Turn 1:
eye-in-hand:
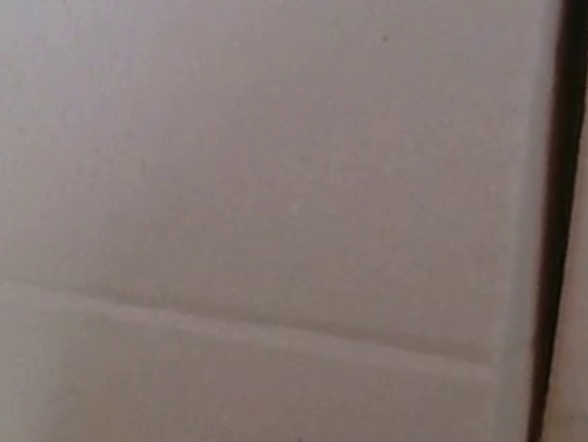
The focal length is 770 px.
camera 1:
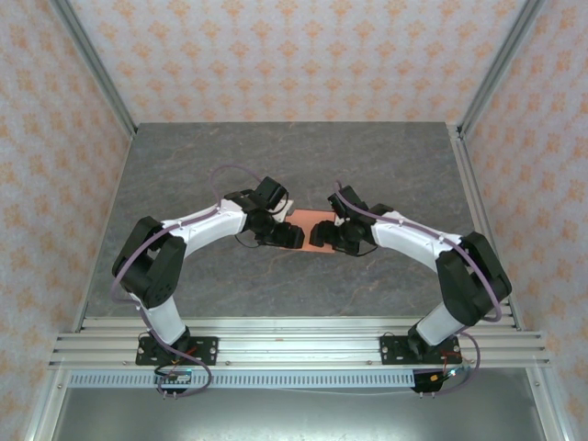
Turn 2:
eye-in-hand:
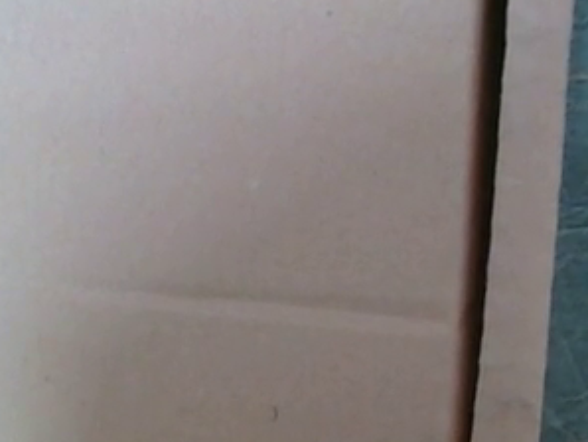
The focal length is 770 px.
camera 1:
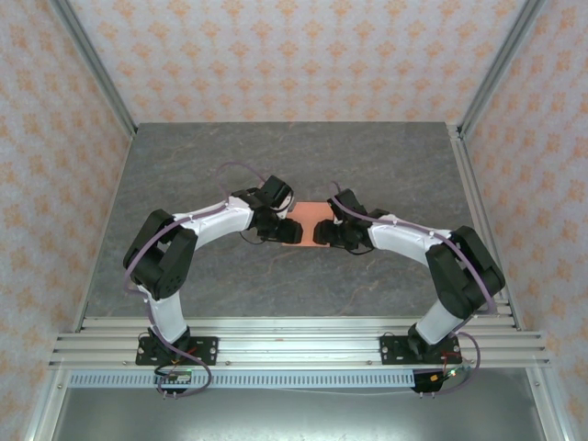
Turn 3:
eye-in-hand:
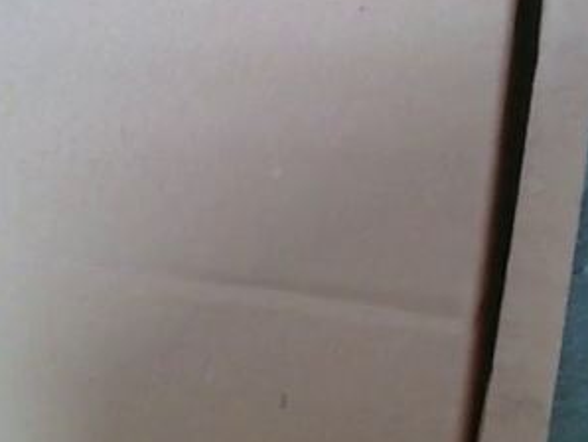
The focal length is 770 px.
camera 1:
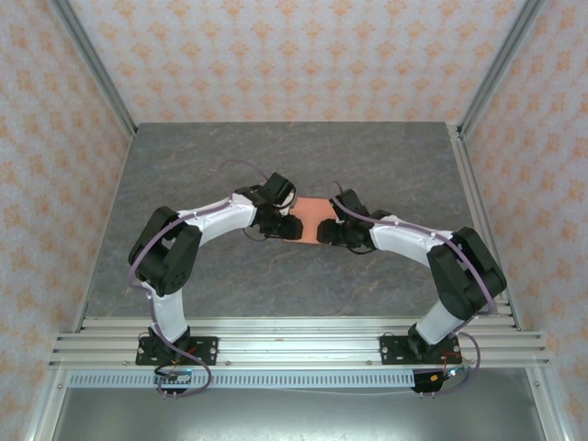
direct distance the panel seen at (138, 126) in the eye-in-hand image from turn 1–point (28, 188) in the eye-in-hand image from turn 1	1.5 centimetres
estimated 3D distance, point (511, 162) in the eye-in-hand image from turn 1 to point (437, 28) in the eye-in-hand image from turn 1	1.4 centimetres
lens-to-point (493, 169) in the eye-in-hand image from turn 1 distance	7.1 centimetres
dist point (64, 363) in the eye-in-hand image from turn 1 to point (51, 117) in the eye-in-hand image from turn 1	2.7 centimetres
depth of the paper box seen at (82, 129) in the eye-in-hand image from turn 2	9.1 centimetres
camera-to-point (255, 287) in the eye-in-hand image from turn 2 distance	8.4 centimetres
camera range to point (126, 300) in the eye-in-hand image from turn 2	8.9 centimetres
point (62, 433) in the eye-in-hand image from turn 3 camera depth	9.2 centimetres
